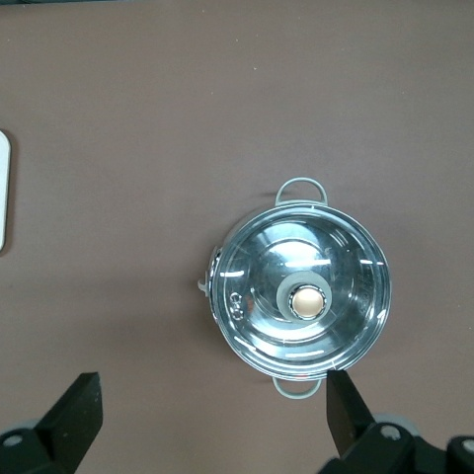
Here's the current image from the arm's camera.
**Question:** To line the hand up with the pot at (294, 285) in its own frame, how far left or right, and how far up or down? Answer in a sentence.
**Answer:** In gripper coordinates, pointing the fingers straight at the pot at (294, 285) calls for a shift of 82 mm to the right and 34 mm down.

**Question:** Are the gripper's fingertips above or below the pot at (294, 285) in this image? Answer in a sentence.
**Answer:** In the image, the gripper's fingertips are below the pot at (294, 285).

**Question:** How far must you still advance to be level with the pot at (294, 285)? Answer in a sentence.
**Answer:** The remaining forward travel before the fingers are even with the pot is 304 mm.

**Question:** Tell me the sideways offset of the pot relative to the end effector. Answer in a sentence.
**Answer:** Measured sideways from the fingers, the position of the pot is 82 mm to the right.

